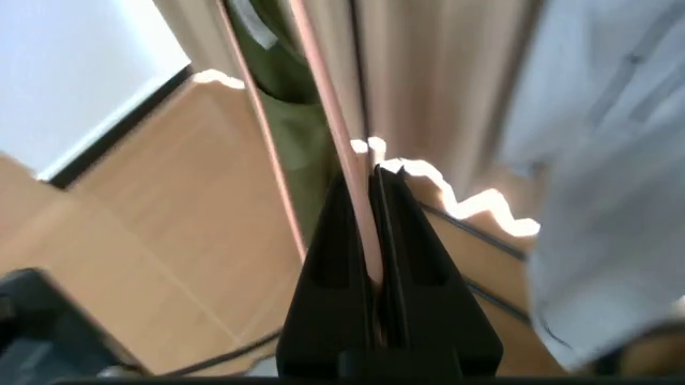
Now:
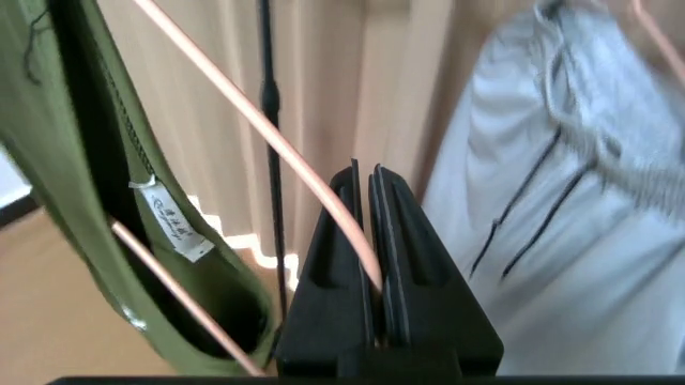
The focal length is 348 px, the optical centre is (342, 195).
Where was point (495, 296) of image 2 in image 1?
[617, 148]
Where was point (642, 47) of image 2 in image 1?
out of view
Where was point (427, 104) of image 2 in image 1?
out of view
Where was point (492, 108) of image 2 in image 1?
out of view
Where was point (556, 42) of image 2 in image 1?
out of view
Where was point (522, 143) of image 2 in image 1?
out of view
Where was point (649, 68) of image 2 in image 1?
out of view
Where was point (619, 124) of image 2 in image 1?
out of view
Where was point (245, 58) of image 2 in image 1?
out of view
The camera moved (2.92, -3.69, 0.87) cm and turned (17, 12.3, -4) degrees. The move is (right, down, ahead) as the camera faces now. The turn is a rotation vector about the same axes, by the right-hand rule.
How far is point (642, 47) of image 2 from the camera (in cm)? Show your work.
Same point in image 1: out of view, so can't triangulate
Depth ≈ 28.9 cm
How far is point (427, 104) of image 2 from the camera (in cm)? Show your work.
Same point in image 1: out of view, so can't triangulate
Depth ≈ 54.6 cm
